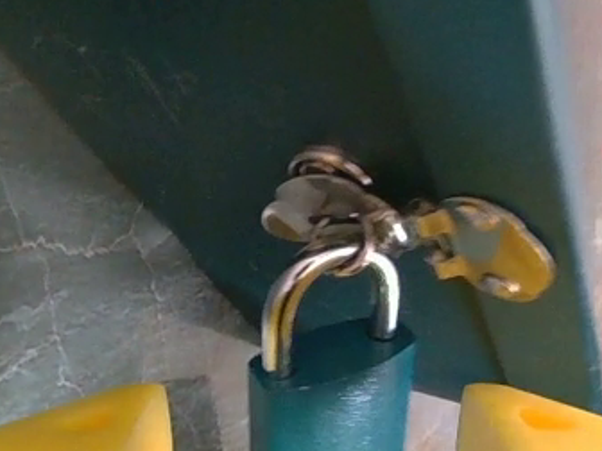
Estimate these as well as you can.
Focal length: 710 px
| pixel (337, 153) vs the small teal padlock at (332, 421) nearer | pixel (337, 153) |
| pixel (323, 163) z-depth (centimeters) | 8.2 |
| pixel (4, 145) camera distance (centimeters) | 10.1 |
